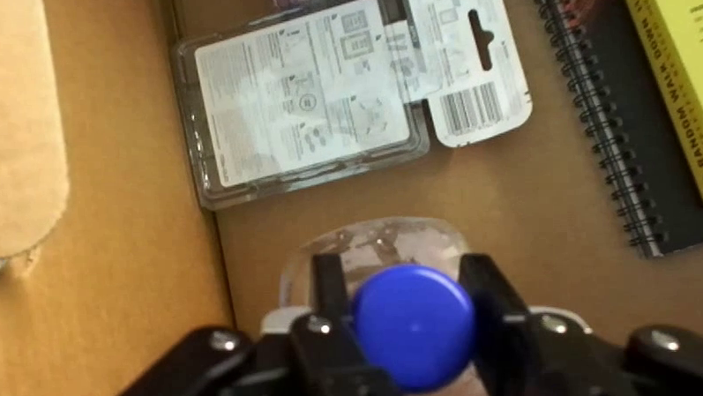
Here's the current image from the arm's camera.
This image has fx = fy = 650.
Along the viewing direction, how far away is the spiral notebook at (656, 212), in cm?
It's 32.4 cm away.
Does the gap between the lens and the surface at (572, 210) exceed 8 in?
yes
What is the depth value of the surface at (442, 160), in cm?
The surface at (442, 160) sits about 34.7 cm away.
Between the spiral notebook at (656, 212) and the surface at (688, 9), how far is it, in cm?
Roughly 9.2 cm.
